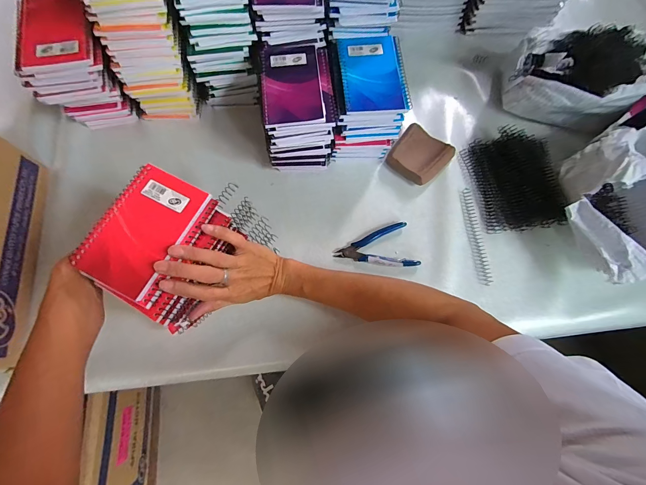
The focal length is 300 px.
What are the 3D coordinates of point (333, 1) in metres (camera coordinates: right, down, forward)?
(0.014, -0.321, 0.395)

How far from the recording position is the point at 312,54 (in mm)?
426

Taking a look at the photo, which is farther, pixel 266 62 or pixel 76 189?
pixel 76 189

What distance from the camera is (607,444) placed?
0.182 m

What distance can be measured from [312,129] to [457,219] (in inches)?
10.63

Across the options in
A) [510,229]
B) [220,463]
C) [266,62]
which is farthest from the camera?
[220,463]

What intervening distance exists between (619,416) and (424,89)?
54.3 centimetres

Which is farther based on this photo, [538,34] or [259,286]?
[538,34]

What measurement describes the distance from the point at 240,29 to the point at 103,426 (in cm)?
96.0

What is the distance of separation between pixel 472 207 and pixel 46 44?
2.089 ft

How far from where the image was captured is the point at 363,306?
371mm

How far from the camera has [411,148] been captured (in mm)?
493

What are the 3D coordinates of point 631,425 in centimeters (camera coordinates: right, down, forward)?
(18.9, 11.2, 18.2)

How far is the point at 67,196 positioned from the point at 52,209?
29 mm

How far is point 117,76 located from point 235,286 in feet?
1.174

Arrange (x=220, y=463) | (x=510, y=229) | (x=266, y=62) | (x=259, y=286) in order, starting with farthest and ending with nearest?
(x=220, y=463) > (x=510, y=229) > (x=266, y=62) > (x=259, y=286)

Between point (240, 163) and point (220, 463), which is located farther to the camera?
point (220, 463)

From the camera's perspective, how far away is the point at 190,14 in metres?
0.378

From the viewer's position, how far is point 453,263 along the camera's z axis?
45.8cm

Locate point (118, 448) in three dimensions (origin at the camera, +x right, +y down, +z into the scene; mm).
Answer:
(-566, 568, 820)

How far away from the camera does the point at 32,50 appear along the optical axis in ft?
1.233

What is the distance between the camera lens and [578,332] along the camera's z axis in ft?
1.459

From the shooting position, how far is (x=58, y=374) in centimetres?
26.7
